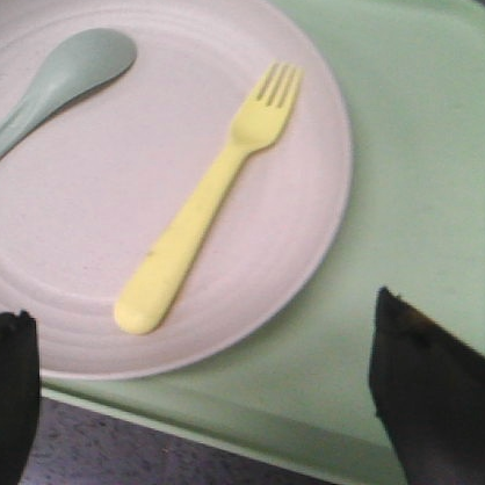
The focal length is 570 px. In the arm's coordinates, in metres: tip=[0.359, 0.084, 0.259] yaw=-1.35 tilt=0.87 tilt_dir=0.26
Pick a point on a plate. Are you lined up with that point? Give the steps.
Plate: at (48, 236)
Spot straight below the gripper: (220, 434)
Error right in the picture ≈ -0.080 m
Error up in the picture ≈ 0.091 m
Picture right, in the arm's axes = (cos(yaw), sin(yaw)) = (cos(-1.35), sin(-1.35)) = (0.219, -0.976)
Picture up, in the arm's axes = (-sin(yaw), cos(yaw)) = (0.976, 0.219)
Move = error right × picture right + error up × picture up = -0.080 × (0.219, -0.976) + 0.091 × (0.976, 0.219) = (0.071, 0.098) m
New position = tip + move = (0.359, 0.084) + (0.071, 0.098) = (0.430, 0.182) m
Length of the move = √(0.071² + 0.098²) = 0.121 m
Lined up (within 0.02 m)? 0.121 ≥ 0.02, so no
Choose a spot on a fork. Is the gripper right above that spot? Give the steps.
Fork: at (151, 290)
Spot straight below the gripper: (220, 434)
Error right in the picture ≈ -0.028 m
Error up in the picture ≈ 0.059 m
Picture right, in the arm's axes = (cos(yaw), sin(yaw)) = (cos(-1.35), sin(-1.35)) = (0.219, -0.976)
Picture up, in the arm's axes = (-sin(yaw), cos(yaw)) = (0.976, 0.219)
Move = error right × picture right + error up × picture up = -0.028 × (0.219, -0.976) + 0.059 × (0.976, 0.219) = (0.051, 0.040) m
New position = tip + move = (0.359, 0.084) + (0.051, 0.040) = (0.410, 0.124) m
Length of the move = √(0.051² + 0.040²) = 0.065 m
Lined up (within 0.02 m)? 0.065 ≥ 0.02, so no
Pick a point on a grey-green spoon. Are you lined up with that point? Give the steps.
Grey-green spoon: at (94, 56)
Spot straight below the gripper: (220, 434)
Error right in the picture ≈ -0.060 m
Error up in the picture ≈ 0.187 m
Picture right, in the arm's axes = (cos(yaw), sin(yaw)) = (cos(-1.35), sin(-1.35)) = (0.219, -0.976)
Picture up, in the arm's axes = (-sin(yaw), cos(yaw)) = (0.976, 0.219)
Move = error right × picture right + error up × picture up = -0.060 × (0.219, -0.976) + 0.187 × (0.976, 0.219) = (0.169, 0.100) m
New position = tip + move = (0.359, 0.084) + (0.169, 0.100) = (0.528, 0.184) m
Length of the move = √(0.169² + 0.100²) = 0.196 m
Lined up (within 0.02 m)? 0.196 ≥ 0.02, so no
